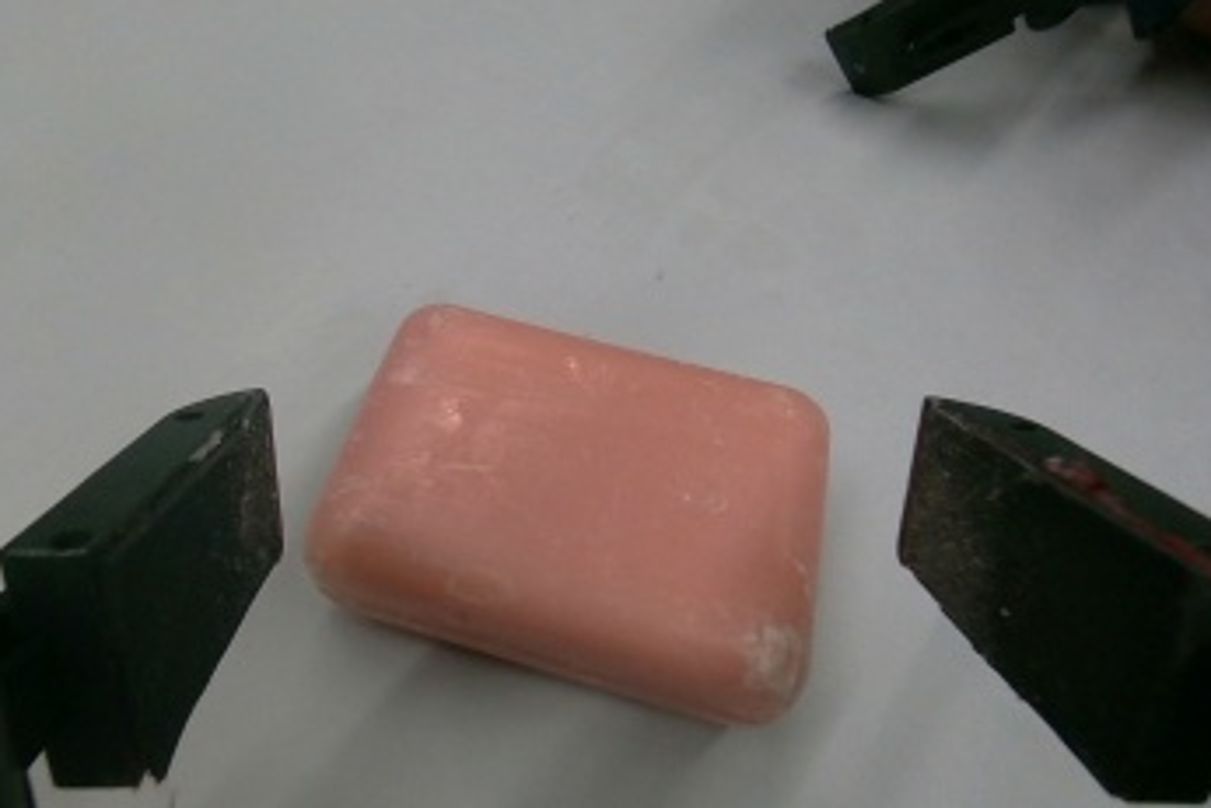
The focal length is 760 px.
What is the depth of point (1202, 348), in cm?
17.3
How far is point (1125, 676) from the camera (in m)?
0.066
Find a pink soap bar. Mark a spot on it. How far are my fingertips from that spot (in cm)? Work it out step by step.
Where the fingertips would meet: at (579, 439), depth ≈ 11.4 cm
Pink soap bar: at (568, 519), depth ≈ 11.5 cm
Ahead = object depth − fingertip depth = 11.5 − 11.4 = 0.1 cm
Right of the fingertips ≈ -0.1 cm
Down from the fingertips ≈ 1.2 cm
Total distance = √(ahead² + right² + down²) = √(0.1² + (-0.1)² + 1.2²) = 1.2 cm
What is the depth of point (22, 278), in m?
0.173
